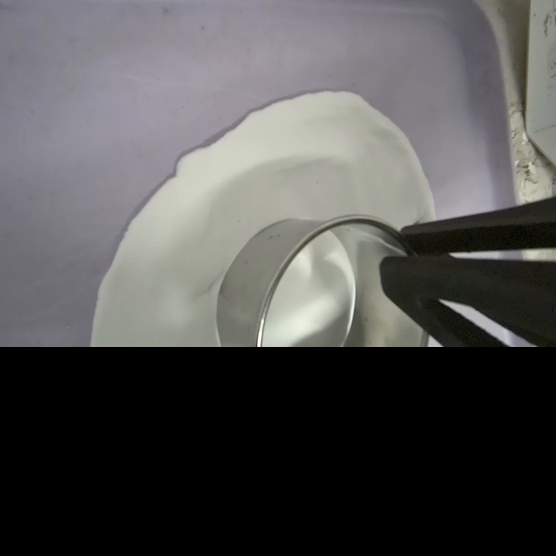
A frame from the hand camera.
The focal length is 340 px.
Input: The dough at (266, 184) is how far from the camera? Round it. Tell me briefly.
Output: Around 14 centimeters.
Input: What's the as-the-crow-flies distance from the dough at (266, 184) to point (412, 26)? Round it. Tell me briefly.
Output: Approximately 12 centimeters.
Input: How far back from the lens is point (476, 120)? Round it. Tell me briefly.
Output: I'd say 21 centimeters.
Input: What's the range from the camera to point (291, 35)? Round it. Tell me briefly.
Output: Somewhere near 15 centimeters.
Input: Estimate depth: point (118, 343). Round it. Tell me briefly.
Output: The depth is 11 centimeters.
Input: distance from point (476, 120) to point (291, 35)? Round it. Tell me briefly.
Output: Around 13 centimeters, point to point.
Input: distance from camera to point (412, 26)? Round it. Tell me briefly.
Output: 19 centimeters from the camera.
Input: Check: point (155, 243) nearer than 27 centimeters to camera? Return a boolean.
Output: true
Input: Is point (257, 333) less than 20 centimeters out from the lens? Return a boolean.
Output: true
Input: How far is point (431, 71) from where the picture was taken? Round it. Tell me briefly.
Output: Maybe 19 centimeters.
